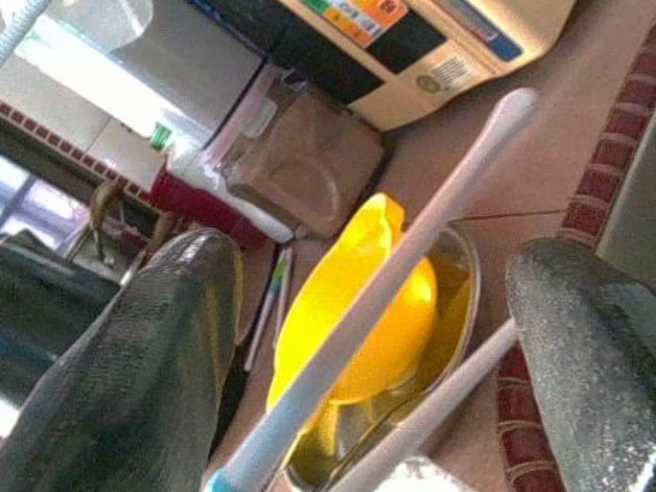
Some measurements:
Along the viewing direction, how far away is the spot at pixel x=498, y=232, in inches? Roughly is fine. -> I'd say 13 inches.
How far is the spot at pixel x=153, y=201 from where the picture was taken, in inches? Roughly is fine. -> Approximately 30 inches.
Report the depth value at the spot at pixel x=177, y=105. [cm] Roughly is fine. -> It's roughly 50 centimeters from the lens.
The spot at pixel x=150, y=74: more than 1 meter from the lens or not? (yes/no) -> No.
